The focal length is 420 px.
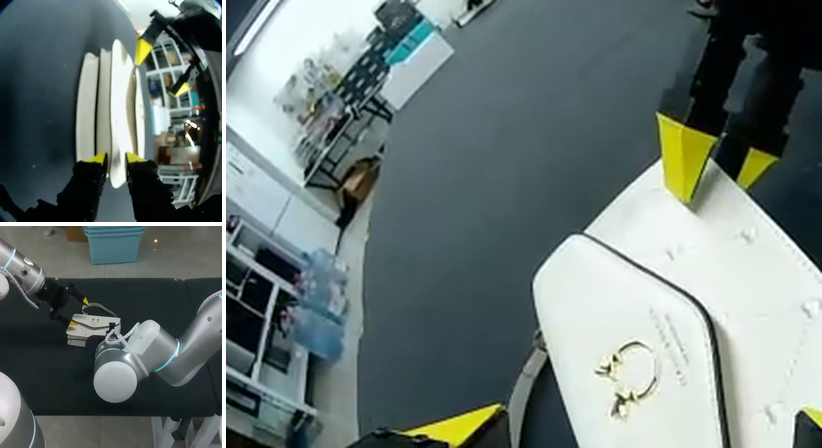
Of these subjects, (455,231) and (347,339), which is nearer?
(455,231)

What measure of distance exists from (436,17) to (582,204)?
17.414 feet

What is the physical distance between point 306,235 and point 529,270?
4914 millimetres

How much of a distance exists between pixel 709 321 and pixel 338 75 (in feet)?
19.14

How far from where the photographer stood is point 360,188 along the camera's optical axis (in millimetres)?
4993

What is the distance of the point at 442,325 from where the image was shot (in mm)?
415

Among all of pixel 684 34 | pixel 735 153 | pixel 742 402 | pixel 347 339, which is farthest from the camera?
pixel 347 339

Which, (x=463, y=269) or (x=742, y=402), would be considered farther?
(x=463, y=269)

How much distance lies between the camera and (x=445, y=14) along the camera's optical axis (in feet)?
15.72

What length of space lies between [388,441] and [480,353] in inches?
10.55

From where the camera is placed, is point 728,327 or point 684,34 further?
point 684,34

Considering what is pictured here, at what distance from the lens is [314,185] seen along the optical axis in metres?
5.06

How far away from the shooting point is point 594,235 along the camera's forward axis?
0.24m

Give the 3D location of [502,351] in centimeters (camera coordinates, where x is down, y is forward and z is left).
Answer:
(10.1, 32.5, 2.0)

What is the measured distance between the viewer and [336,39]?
4.71 m

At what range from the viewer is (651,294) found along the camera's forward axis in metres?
0.18

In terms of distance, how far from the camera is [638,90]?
0.41m

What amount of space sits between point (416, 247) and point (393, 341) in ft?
0.47

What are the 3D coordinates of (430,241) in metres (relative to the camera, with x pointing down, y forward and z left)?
(0.021, 0.554, 0.128)

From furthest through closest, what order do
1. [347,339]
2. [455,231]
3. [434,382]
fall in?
[347,339], [455,231], [434,382]

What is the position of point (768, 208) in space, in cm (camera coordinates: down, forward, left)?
(-1.3, 22.3, -14.8)

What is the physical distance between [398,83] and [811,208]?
5.358 ft

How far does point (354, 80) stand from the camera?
5.00 metres
